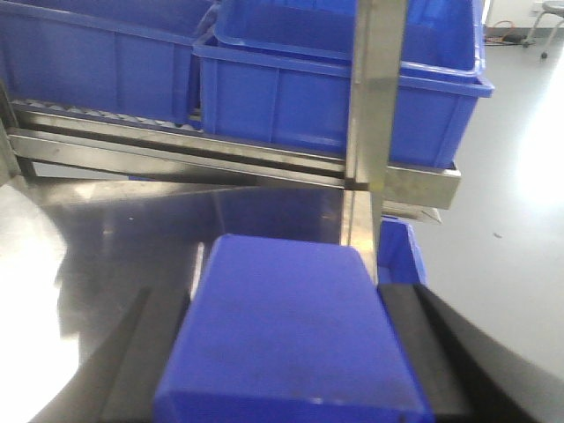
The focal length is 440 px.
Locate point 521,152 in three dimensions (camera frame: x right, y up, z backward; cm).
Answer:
(124.0, 23.1, -229.1)

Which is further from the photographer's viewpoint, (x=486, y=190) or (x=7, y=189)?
(x=486, y=190)

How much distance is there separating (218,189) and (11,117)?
36.6 cm

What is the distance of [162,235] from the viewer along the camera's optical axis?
1.963 ft

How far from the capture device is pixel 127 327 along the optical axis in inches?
3.67

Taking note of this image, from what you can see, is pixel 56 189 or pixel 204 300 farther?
pixel 56 189

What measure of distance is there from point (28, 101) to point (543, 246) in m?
1.730

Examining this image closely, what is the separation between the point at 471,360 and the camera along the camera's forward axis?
79 mm

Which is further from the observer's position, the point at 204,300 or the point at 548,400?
the point at 204,300

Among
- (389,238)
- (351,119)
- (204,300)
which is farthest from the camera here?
(389,238)

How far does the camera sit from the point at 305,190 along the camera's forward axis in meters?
0.695

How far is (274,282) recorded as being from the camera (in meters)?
0.099

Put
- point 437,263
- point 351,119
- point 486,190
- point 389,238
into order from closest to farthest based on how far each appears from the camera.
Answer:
point 351,119 < point 389,238 < point 437,263 < point 486,190

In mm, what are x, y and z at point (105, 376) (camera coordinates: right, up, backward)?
(-32, -33, -80)

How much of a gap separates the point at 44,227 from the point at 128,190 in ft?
0.434

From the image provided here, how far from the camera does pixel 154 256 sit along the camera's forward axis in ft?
1.839

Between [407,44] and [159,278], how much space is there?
659mm

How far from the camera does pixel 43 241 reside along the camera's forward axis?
1.944ft

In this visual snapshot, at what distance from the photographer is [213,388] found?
0.223 ft

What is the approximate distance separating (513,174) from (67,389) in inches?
92.34

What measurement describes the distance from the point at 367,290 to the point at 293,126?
0.650m

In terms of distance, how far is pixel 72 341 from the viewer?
1.477 ft

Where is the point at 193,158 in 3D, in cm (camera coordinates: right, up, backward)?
(-14.9, 6.5, -73.2)
